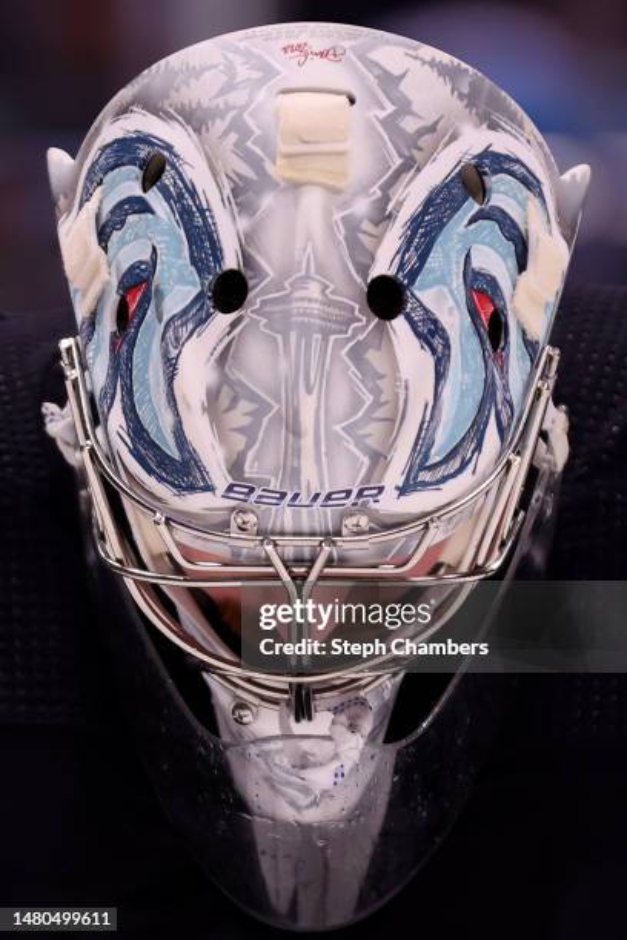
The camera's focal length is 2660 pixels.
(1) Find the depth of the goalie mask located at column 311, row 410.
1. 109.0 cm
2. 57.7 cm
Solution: 1
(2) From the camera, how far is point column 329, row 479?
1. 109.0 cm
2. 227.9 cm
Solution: 1
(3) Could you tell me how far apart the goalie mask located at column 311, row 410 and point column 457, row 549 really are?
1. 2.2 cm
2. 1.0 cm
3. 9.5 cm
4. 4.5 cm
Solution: 3
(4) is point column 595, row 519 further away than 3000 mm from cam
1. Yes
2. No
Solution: 2
